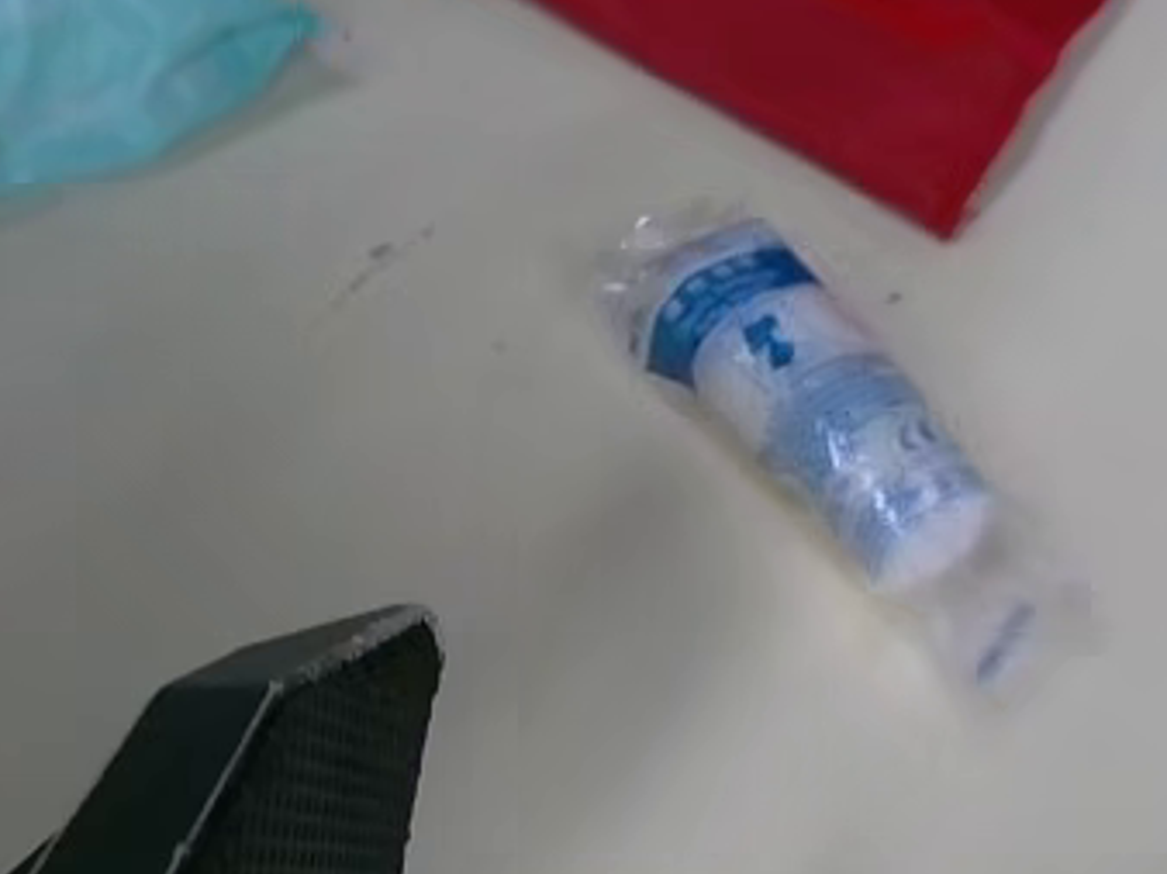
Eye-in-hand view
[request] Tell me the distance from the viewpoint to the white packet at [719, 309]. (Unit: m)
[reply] 0.234
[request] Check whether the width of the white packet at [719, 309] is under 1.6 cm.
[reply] no
